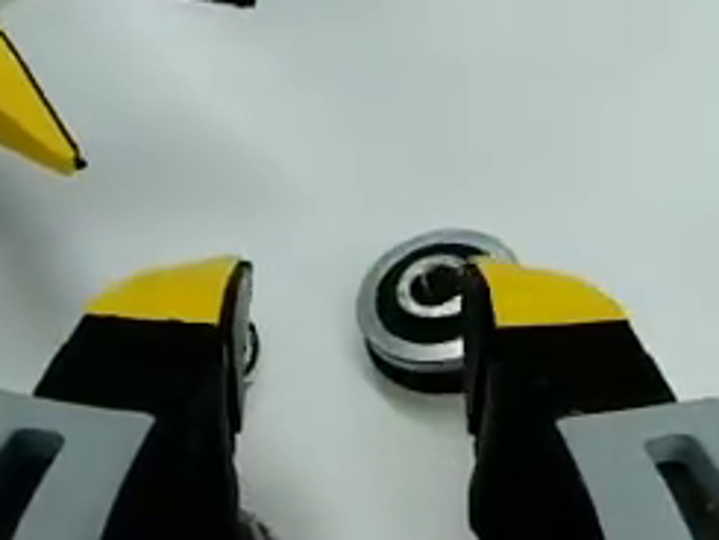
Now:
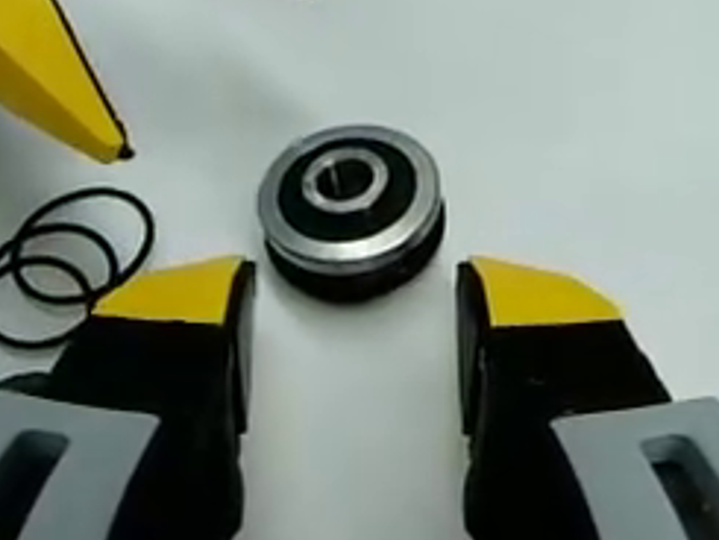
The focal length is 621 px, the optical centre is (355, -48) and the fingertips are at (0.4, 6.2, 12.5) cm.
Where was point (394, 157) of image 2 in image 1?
[472, 254]
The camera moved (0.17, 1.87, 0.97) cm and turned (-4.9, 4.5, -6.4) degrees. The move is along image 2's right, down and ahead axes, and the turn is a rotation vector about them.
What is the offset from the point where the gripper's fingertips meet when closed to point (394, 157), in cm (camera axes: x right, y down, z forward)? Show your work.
Same point in image 1: (472, 254)
Lens distortion: too large to triangulate
Depth by eye ≈ 13.7 cm
Right of the camera ≈ 0.9 cm
Down from the camera ≈ 4.7 cm
From the fingertips = (right, down, depth) - fingertips = (0.9, 4.7, 13.7) - (0.4, 6.2, 12.5) = (0.5, -1.5, 1.2) cm
Would the fingertips close on that exact spot? maybe
